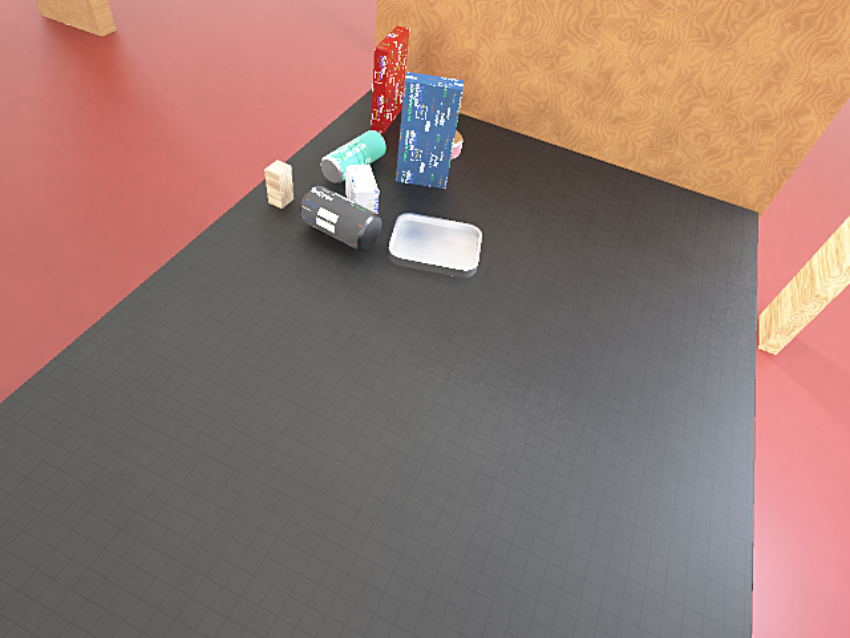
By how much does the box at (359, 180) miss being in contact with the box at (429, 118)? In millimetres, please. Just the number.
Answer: 64
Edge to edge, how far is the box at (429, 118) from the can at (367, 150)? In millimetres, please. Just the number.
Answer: 39
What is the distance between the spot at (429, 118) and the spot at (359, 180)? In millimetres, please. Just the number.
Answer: 161
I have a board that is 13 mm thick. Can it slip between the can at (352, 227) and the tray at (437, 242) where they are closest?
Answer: Yes.
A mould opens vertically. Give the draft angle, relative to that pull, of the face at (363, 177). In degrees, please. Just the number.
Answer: 90
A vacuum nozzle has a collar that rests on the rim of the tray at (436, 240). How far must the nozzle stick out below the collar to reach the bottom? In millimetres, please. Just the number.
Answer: 13
